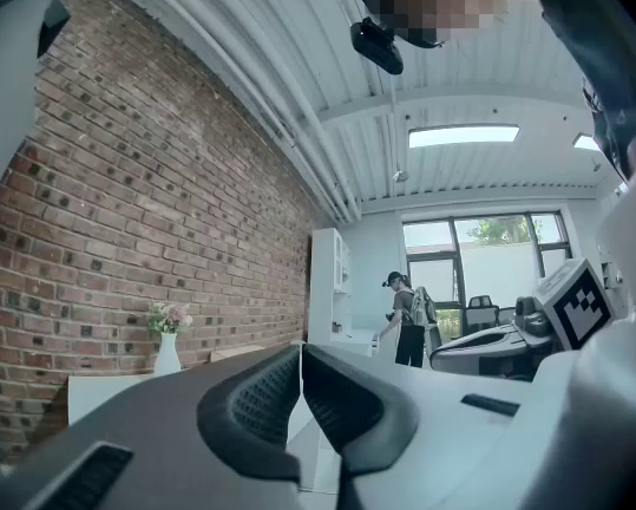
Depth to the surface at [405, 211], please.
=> About 3.08 metres
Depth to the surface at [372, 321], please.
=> About 2.74 metres
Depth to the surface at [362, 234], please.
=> About 3.22 metres
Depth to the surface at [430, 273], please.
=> About 2.97 metres
